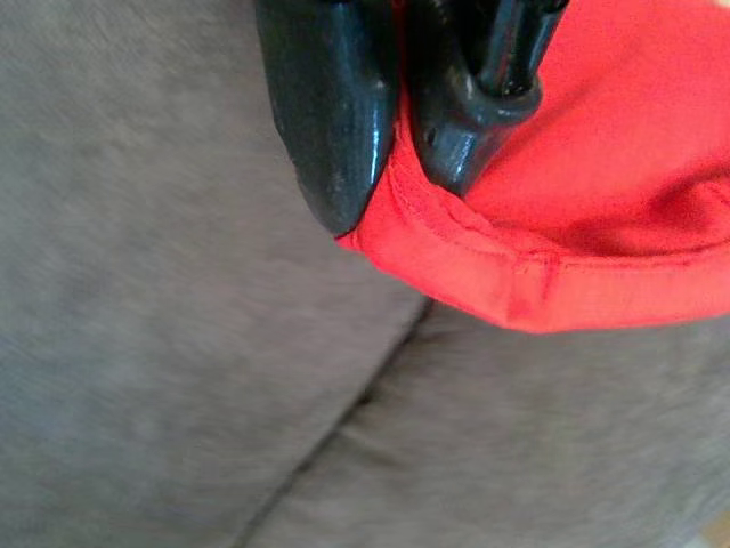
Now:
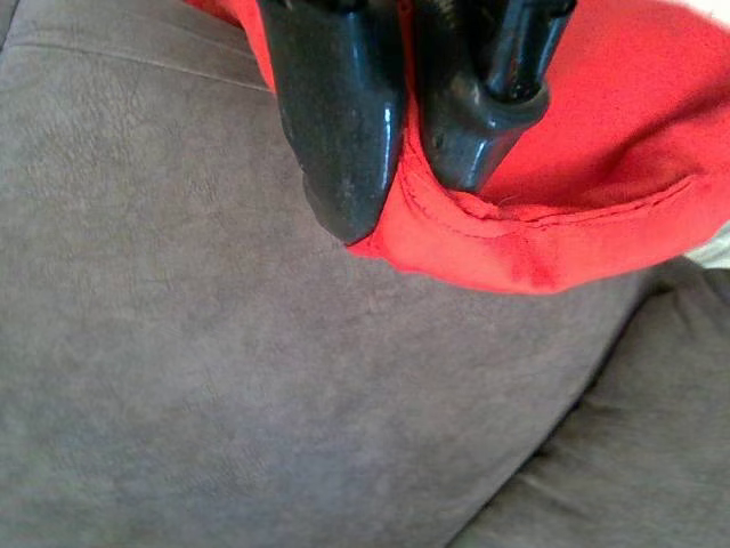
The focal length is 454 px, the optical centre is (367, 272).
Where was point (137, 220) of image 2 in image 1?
out of view
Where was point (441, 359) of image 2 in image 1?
[228, 234]
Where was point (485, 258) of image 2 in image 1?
moved
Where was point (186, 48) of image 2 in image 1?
out of view
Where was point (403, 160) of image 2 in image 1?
moved
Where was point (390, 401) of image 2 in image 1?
[150, 287]
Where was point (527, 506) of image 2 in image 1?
[339, 461]
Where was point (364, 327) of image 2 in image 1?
[107, 158]
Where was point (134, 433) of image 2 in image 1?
out of view
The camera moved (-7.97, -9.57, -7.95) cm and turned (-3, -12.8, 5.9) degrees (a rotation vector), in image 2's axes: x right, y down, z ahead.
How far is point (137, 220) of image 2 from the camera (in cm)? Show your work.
Same point in image 1: out of view, so can't triangulate
Estimated depth ~ 27.1 cm
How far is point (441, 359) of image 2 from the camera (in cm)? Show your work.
Same point in image 1: (228, 234)
Lens distortion: small
Corrected for the turn = (228, 234) rotated by (3, 12.8, -5.9) degrees = (329, 221)
Shift in y = 221 - 359 = -138 px
Pixels from centre = 221 - 272 = -51 px
Depth = (focal length * move down - pixels from centre * move ahead) / shift = (454 * (-9.57) - (-51) * (-7.95)) / (-138) = (-4344.78 - 405.45) / (-138) = -4750.23 / (-138) = 34.4 cm
